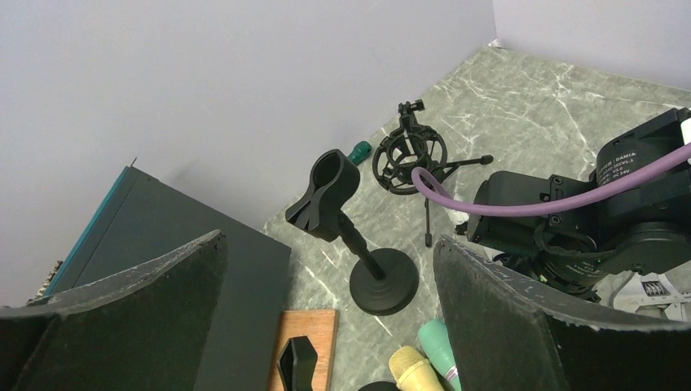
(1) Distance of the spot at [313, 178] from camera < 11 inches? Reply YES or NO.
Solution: NO.
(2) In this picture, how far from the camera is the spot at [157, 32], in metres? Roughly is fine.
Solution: Around 0.50 metres.
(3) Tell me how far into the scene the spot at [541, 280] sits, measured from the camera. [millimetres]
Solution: Around 308 millimetres.
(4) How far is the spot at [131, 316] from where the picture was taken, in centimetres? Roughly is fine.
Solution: Around 8 centimetres.
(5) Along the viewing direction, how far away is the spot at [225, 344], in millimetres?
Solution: Around 475 millimetres.
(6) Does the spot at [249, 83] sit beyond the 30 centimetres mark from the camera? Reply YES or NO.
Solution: YES.
